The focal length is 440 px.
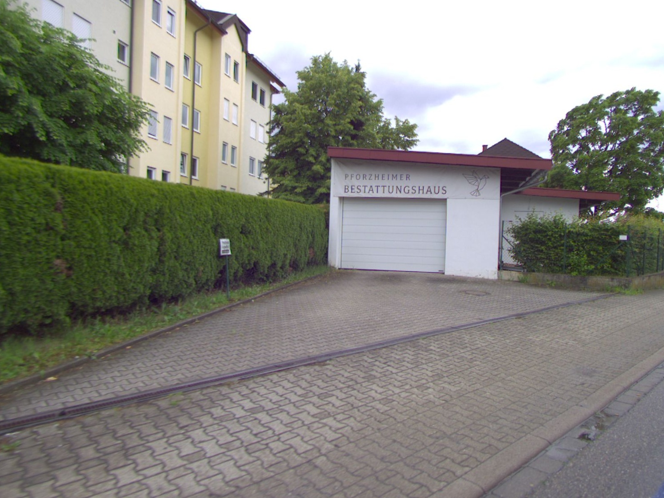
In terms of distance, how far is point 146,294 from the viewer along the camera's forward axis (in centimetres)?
691

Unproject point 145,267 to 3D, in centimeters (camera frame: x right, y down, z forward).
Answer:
(-262, 24, 625)

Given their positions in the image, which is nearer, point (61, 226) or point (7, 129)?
point (61, 226)

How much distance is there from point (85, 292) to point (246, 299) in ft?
11.5

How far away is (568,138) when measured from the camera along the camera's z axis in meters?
27.4

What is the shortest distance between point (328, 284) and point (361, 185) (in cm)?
515

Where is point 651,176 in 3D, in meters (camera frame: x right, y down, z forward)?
(18.35, -4.00, 25.38)

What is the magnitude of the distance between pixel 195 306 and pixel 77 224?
270 cm

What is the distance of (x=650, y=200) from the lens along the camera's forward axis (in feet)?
84.1

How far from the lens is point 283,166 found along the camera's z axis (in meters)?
24.8

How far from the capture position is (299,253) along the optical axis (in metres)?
12.6

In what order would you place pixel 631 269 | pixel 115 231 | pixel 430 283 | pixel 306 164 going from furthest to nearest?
pixel 306 164 > pixel 631 269 > pixel 430 283 > pixel 115 231

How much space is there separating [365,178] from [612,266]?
8.29 metres

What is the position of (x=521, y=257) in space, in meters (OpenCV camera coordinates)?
(6.22, 0.27, 14.54)

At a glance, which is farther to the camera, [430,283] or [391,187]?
[391,187]

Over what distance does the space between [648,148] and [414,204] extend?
21.5 m

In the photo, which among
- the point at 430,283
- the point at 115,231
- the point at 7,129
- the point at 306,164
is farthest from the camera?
the point at 306,164

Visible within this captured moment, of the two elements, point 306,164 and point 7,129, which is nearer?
point 7,129

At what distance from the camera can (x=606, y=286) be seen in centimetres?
1349

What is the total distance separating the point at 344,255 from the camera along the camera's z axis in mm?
15933

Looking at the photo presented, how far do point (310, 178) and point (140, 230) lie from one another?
1911 centimetres

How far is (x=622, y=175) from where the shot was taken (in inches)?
1082

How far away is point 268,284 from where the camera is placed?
1060cm
